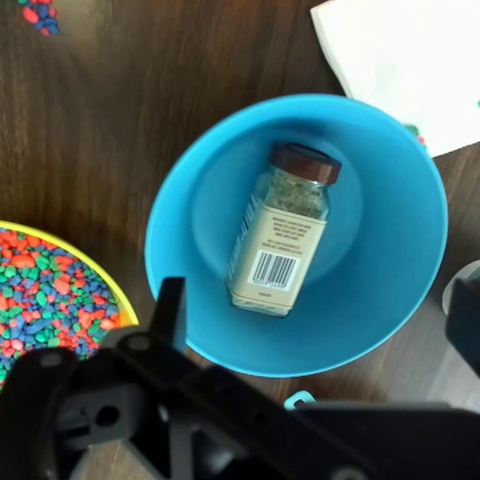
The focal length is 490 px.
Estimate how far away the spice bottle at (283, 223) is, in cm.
30.7
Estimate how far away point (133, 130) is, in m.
0.307
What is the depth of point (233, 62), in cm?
29.9
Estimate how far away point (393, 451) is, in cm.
8.4
